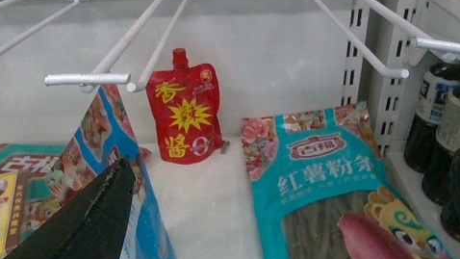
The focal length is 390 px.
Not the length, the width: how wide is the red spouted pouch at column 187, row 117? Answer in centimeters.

9.2 cm

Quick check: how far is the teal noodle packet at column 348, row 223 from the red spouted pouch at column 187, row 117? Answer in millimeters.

255 mm

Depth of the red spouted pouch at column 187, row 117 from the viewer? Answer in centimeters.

54.0 cm

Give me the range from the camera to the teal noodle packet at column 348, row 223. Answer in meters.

0.410 m

